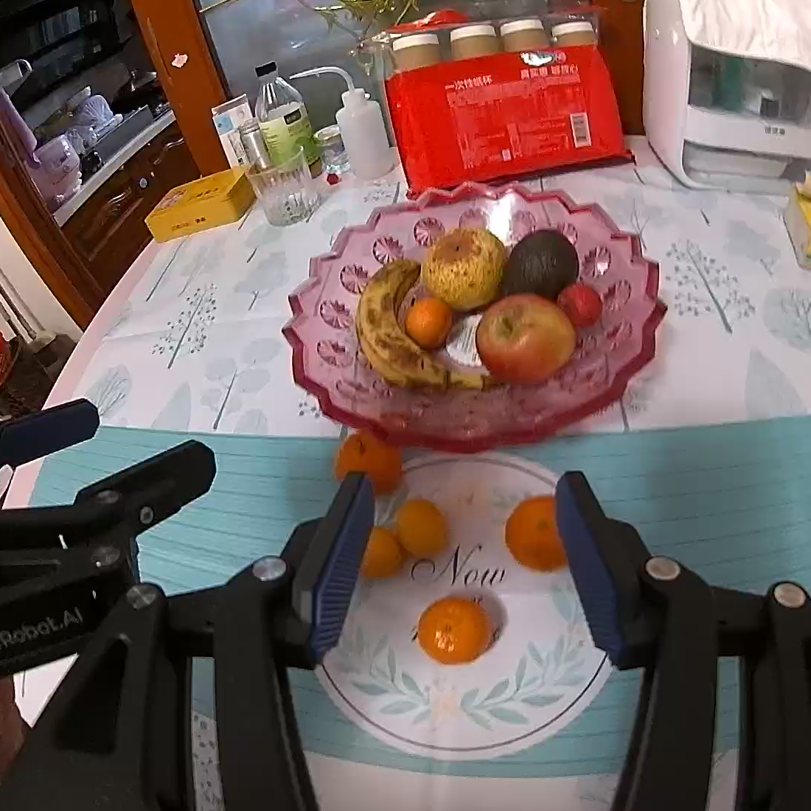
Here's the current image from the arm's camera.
The distance separating the red apple at x=526, y=337 and the avocado at x=542, y=263 is roughly 3 inches.
